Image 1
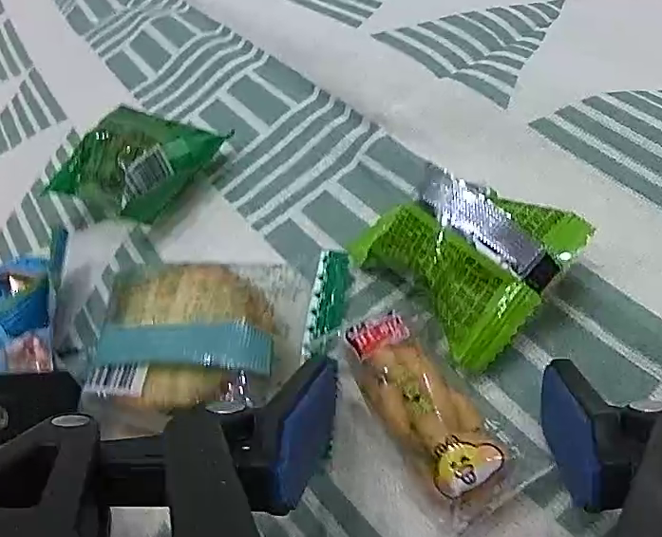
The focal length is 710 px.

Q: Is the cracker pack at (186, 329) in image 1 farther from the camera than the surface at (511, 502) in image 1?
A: yes
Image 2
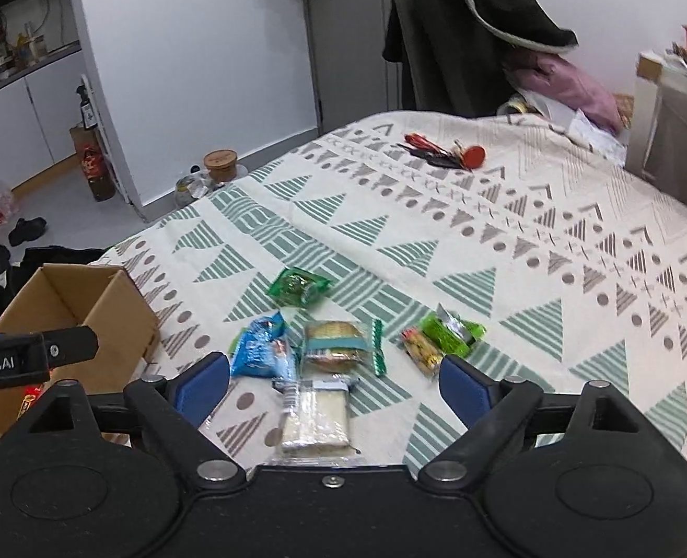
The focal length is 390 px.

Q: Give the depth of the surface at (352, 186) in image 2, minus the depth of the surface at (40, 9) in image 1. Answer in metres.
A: 0.177 meters
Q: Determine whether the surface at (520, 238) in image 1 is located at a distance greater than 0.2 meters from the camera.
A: no
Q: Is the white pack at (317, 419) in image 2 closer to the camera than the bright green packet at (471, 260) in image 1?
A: no
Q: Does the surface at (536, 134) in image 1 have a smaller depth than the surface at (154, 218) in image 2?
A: yes
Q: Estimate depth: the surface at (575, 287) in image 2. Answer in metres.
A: 0.369 meters
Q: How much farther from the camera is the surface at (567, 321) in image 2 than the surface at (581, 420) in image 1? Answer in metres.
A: 0.237 meters
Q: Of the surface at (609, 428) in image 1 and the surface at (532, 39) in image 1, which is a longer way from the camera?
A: the surface at (532, 39) in image 1
